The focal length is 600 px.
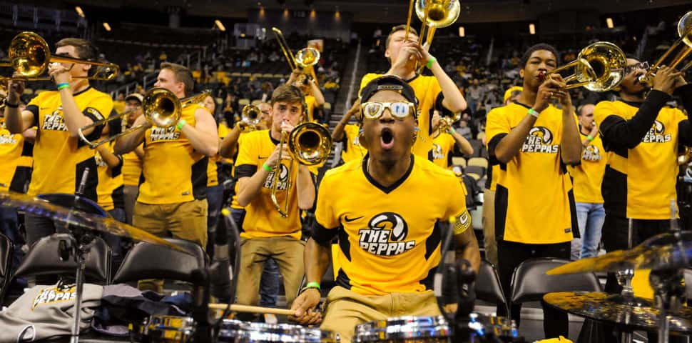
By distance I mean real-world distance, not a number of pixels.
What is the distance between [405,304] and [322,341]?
819 mm

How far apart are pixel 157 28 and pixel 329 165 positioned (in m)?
18.4

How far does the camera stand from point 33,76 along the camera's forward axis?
397 centimetres

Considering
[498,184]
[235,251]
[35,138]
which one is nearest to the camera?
[235,251]

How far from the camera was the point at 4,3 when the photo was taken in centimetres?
2406

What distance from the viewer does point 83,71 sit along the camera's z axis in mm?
4352

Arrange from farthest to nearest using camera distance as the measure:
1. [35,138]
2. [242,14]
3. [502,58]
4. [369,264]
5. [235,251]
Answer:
[242,14] > [502,58] > [35,138] > [369,264] > [235,251]

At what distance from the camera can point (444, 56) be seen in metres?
22.9

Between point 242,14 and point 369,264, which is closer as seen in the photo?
point 369,264

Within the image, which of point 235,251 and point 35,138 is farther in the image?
point 35,138

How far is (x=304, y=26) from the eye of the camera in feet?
87.9

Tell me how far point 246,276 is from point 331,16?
2414 cm

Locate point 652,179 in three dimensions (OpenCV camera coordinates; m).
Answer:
(1.88, 0.05, 3.70)

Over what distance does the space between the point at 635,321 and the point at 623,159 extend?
6.04 ft

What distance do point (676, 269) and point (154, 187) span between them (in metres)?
3.47

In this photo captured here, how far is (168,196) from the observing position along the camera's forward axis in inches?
172

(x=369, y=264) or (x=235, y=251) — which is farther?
(x=369, y=264)

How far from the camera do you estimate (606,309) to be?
2408mm

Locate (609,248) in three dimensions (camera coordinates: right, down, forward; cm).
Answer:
(168, 49, 382)

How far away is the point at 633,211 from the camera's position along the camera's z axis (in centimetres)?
370

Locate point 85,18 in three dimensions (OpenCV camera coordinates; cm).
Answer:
(-1176, -690, 2712)

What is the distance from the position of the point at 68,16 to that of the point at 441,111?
26.1 m

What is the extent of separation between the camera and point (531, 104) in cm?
379
